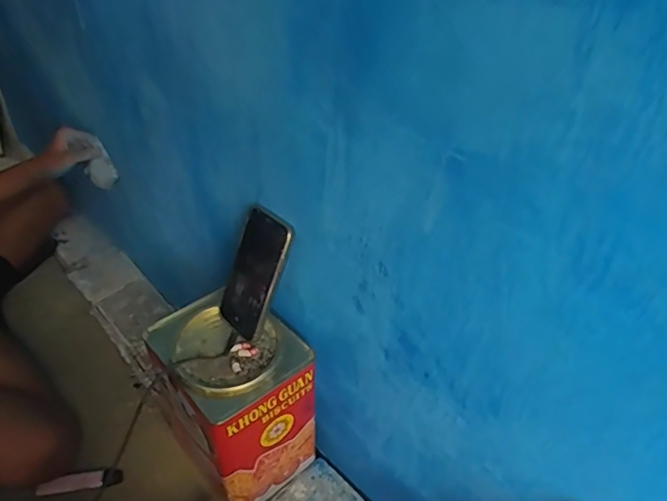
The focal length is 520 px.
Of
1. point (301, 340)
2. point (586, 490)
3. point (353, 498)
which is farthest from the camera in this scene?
point (353, 498)

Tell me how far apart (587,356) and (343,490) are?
47.5cm

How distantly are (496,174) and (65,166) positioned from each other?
83.4 centimetres

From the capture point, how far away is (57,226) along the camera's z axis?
1.121 m

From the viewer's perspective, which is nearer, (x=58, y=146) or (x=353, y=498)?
(x=353, y=498)

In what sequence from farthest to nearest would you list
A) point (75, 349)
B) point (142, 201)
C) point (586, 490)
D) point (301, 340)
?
point (142, 201)
point (75, 349)
point (301, 340)
point (586, 490)

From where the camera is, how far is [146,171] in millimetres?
897

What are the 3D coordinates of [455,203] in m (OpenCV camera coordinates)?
(0.086, -0.033, 0.366)

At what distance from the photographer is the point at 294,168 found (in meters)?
0.513

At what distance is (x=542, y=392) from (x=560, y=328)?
64mm

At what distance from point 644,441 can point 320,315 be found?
348mm

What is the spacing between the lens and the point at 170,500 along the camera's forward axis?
0.678 meters

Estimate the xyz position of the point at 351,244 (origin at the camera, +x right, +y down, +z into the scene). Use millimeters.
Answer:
(16, -5, 480)

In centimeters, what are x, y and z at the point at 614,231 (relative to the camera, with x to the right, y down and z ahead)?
(15.8, -1.1, 29.0)

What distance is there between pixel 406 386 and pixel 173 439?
0.415m

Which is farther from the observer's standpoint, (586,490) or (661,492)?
(586,490)

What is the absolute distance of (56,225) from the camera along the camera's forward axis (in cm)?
111.4

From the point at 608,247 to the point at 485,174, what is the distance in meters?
0.086

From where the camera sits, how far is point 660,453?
322 mm

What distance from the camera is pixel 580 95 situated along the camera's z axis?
0.273m

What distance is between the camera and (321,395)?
69.2cm

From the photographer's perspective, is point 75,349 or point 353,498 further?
point 75,349

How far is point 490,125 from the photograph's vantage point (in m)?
0.318
